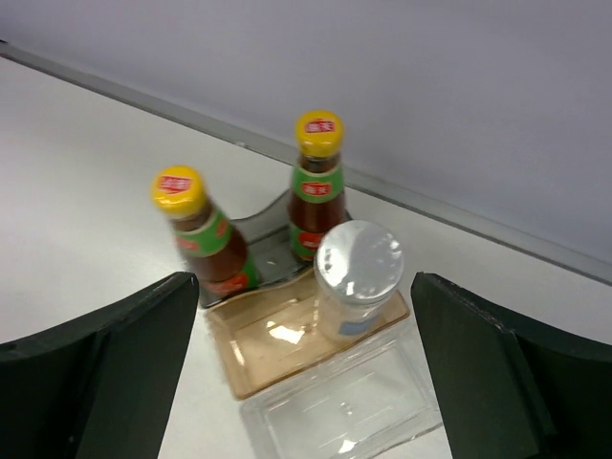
Point (566, 185) appears at a camera distance of 35.4cm.
The camera is separated from point (346, 295) by 23.7cm.
The estimated depth of point (103, 98) from the camera is 52.6cm.
As for point (62, 279) and point (478, 20), the farther away is point (62, 279).
Measured point to point, point (408, 224) and point (103, 98) are 45.0cm apart.
Point (408, 224) appears at a camera distance of 42.9cm.
A string stretched from point (346, 295) to point (566, 185) would measure 26.5cm.
